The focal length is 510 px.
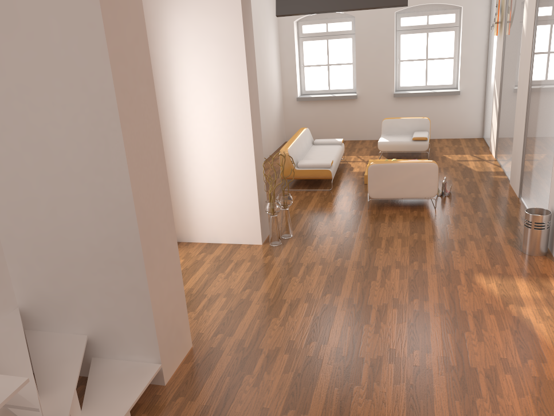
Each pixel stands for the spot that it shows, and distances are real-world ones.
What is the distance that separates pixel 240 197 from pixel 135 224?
2.69 meters

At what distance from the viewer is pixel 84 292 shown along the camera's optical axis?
3606 millimetres

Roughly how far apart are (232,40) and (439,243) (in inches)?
126

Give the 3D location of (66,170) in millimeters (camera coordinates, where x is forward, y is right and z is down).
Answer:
(3301, -1364, -243)

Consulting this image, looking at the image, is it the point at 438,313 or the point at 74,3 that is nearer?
the point at 74,3

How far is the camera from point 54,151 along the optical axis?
129 inches

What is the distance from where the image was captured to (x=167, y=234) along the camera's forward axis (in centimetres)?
371

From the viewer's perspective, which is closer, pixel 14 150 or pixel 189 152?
pixel 14 150

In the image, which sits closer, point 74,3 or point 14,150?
point 74,3

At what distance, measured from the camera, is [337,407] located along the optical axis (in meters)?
3.37

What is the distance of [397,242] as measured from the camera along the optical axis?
5.86 m

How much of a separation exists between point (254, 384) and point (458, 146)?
7.87 meters

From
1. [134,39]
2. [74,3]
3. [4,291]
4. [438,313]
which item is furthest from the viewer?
[438,313]

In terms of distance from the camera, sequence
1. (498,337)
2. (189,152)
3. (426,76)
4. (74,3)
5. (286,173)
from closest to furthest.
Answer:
(74,3), (498,337), (189,152), (286,173), (426,76)

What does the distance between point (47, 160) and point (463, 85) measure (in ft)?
30.1

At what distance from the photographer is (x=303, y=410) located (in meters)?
3.37

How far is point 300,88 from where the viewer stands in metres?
11.6

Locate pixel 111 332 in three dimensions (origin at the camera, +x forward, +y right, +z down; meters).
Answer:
(3.67, -1.20, 0.90)

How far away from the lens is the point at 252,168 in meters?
5.79

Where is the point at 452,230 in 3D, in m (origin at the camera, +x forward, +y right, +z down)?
(6.08, 2.11, 0.27)

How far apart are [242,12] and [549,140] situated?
11.8ft

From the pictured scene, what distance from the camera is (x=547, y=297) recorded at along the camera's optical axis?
14.7 feet

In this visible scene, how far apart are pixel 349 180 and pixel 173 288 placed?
511 cm
